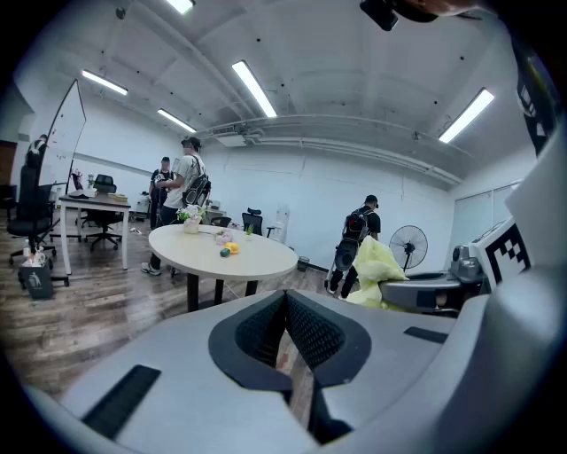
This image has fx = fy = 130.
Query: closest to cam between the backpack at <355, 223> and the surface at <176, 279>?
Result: the surface at <176, 279>
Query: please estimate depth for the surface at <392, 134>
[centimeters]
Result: about 220 cm
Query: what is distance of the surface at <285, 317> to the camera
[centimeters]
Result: about 10 cm
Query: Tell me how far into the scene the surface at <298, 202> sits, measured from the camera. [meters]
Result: about 3.40 m
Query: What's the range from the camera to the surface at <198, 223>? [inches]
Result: about 35 in
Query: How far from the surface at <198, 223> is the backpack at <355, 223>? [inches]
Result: about 80 in
